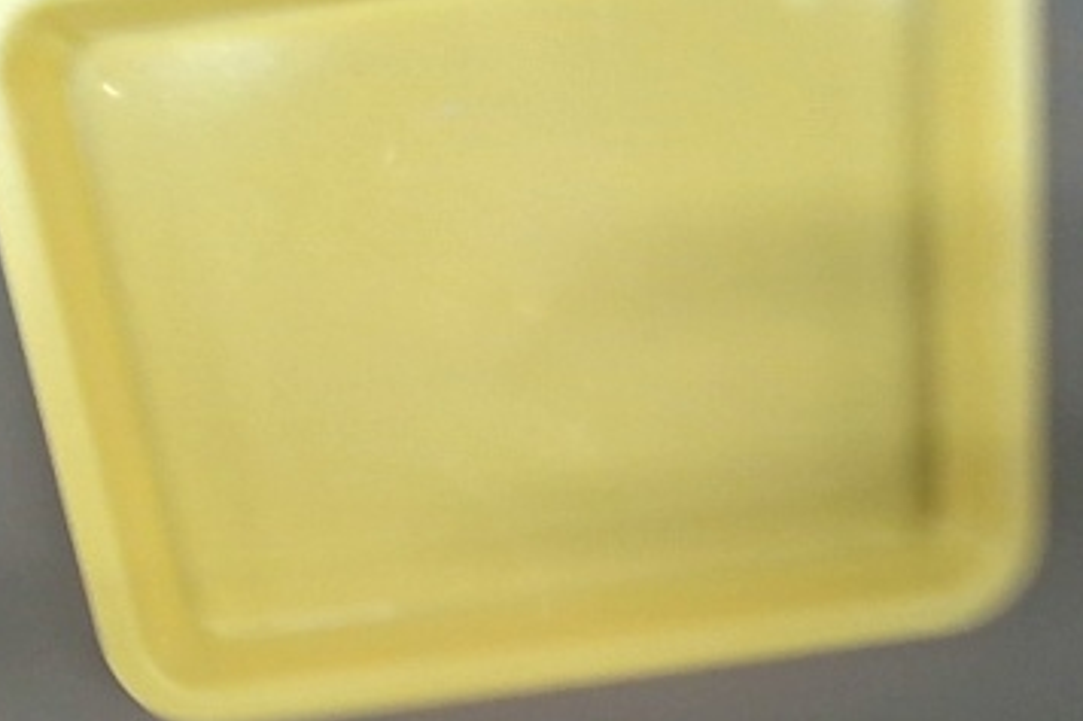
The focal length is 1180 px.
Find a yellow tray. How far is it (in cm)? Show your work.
Position in the image: (524, 281)
Edges: (27, 360), (1045, 215)
Apparent span = sqrt((1045 - 27)^2 + (360 - 215)^2) = 1028 px
True span ≈ 33.6 cm
Distance = focal length * true span / apparent span = 1180 * 33.6 / 1028 = 38.6 cm
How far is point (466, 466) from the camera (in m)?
0.426
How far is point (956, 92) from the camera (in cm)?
39.0
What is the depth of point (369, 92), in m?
0.389
